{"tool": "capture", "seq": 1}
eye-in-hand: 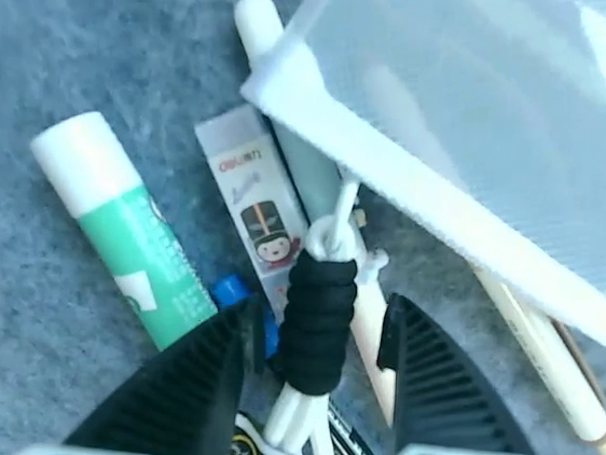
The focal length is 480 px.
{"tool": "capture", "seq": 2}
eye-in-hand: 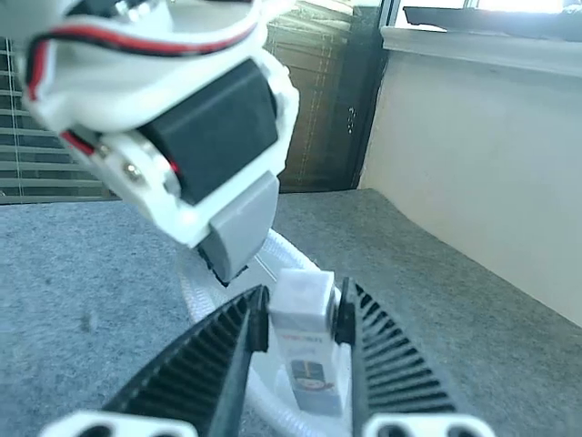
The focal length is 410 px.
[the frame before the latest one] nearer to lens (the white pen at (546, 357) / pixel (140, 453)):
pixel (140, 453)
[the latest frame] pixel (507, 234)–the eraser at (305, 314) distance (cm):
45.8
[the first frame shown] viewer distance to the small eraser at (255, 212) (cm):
12.2
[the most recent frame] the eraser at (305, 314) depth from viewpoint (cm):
12.1
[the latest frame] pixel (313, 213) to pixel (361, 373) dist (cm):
51.6
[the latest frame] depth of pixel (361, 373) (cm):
9.0
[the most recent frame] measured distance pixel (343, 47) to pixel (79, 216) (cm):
46.7
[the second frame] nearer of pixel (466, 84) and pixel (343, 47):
pixel (466, 84)
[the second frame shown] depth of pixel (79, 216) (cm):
49.0
